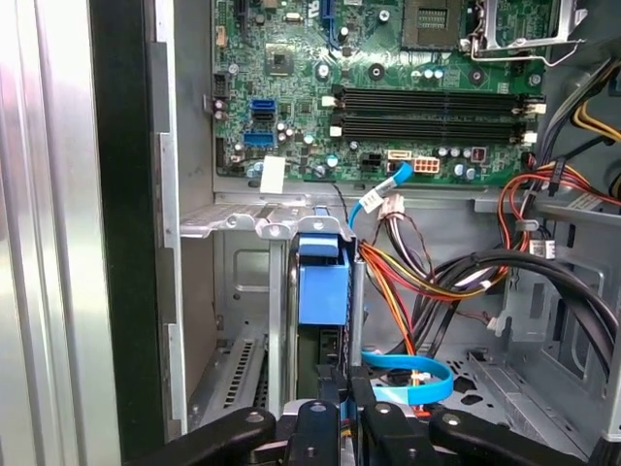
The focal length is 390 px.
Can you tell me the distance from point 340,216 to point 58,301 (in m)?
0.256

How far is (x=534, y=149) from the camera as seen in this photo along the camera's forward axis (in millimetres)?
294

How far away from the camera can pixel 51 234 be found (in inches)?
12.67

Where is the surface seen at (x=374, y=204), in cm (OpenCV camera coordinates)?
(4.2, -2.2, 25.2)

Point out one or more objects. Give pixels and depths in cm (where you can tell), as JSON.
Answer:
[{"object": "disk", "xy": [322, 283], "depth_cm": 16.6}, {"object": "blue flat cable", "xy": [434, 392]}]

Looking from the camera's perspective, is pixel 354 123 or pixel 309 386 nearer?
pixel 309 386

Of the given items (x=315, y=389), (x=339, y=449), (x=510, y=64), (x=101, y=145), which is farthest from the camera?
(x=510, y=64)

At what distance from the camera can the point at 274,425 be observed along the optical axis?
10.6 cm

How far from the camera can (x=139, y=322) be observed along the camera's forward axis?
0.152 meters

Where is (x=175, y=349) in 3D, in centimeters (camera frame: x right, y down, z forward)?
(-5.7, 4.7, 16.1)

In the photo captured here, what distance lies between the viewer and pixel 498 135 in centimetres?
28.6

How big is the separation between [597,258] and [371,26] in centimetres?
21.6

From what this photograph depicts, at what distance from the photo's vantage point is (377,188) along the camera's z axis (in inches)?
9.78

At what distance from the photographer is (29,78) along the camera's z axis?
299 mm

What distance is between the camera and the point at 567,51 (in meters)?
0.261

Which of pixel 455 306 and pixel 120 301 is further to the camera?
pixel 455 306

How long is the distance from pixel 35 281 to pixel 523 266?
385 millimetres

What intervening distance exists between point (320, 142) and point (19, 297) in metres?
0.292
